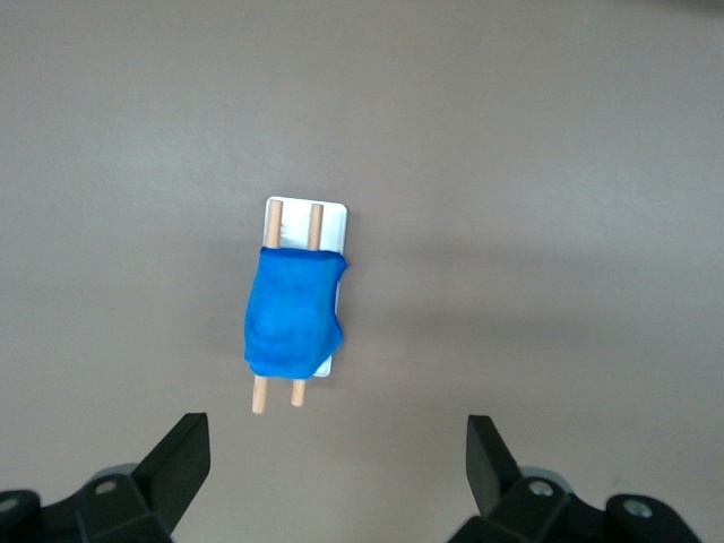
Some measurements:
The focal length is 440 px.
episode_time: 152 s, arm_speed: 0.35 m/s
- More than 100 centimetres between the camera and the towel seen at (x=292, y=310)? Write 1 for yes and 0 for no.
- 0
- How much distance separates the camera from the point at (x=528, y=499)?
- around 10.3 centimetres
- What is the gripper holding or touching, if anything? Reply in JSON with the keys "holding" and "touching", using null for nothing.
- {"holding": null, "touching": null}
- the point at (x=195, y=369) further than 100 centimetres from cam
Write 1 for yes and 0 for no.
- 0
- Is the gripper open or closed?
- It's open
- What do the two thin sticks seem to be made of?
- The two sticks seem to be made of wood.
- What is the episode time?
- The episode time is 152 s.
